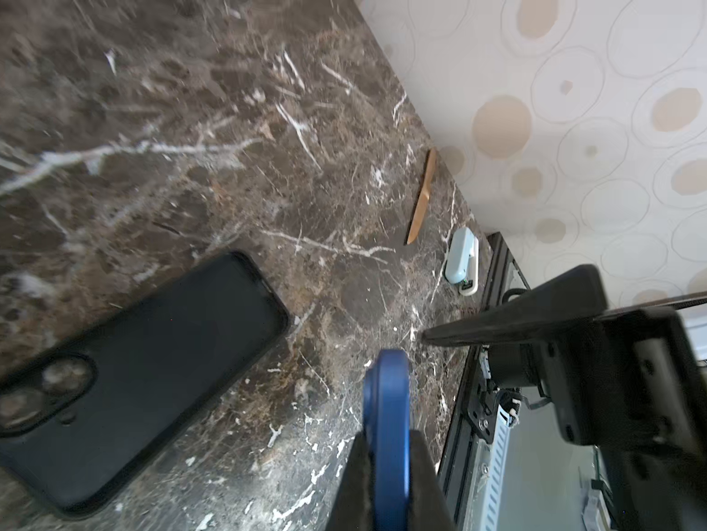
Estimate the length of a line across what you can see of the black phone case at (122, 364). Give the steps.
True size ≈ 7.4 cm
Opposite edges: (95, 325), (174, 438)
Apparent size = √((174 − 95)² + (438 − 325)²) = 138 px
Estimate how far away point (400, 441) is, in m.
0.07
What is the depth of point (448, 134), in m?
0.61
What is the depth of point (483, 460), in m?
0.40
